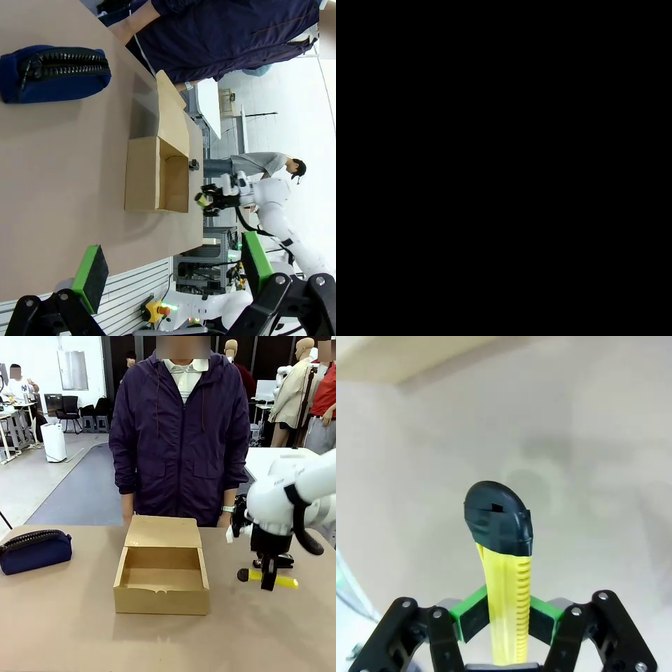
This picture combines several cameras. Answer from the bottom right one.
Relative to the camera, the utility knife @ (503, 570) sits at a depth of 10.3 cm.
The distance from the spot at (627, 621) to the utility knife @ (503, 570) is 5.9 cm.
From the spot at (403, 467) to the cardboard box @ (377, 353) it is 10.4 cm.
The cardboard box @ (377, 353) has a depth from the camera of 10.3 cm.
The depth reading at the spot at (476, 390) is 16.5 cm.
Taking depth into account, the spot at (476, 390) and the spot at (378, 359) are 7.3 cm apart.
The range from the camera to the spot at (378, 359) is 11.1 cm.
